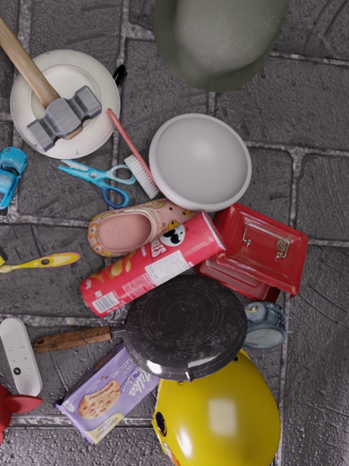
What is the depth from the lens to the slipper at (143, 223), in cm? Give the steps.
Edge pixels: (87, 239), (198, 211)
Real span parallel to the image plane: about 19.0 cm
Apparent span = sqrt((198 - 87)^2 + (239 - 211)^2) = 114 px
Focal length: about 610 px
Depth = focal length * real span / apparent span = 610 * 19.0 / 114 = 101.7 cm
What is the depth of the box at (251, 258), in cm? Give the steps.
Edge pixels: (213, 221), (304, 262)
Real span parallel to the image plane: about 17.2 cm
Apparent span = sqrt((304 - 213)^2 + (262 - 221)^2) = 100 px
Depth = focal length * real span / apparent span = 610 * 17.2 / 100 = 104.9 cm
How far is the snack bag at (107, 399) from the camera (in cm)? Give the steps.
Edge pixels: (73, 425), (137, 365)
Real span parallel to the image plane: about 14.6 cm
Apparent span = sqrt((137 - 73)^2 + (425 - 365)^2) = 88 px
Depth = focal length * real span / apparent span = 610 * 14.6 / 88 = 101.2 cm
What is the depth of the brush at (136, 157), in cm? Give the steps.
Edge pixels: (106, 111), (159, 193)
Real span parallel to the image plane: about 16.2 cm
Apparent span = sqrt((159 - 106)^2 + (193 - 111)^2) = 98 px
Depth = focal length * real span / apparent span = 610 * 16.2 / 98 = 100.8 cm
